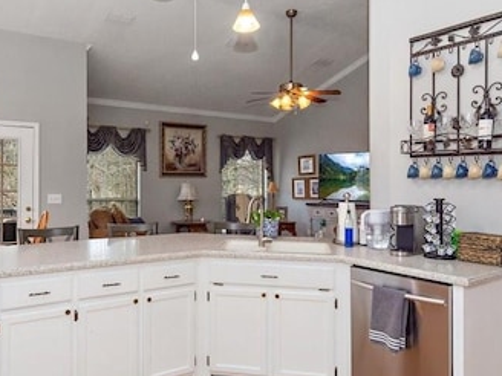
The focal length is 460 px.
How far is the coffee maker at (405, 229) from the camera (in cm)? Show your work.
Edge pixels: (407, 204), (408, 254)
True size ~ 30.3 cm
Size in the image = sqrt((408 - 407)**2 + (254 - 204)**2) = 50 px
Depth = focal length * true size / size in the image = 460 * 30.3 / 50 = 278.8 cm
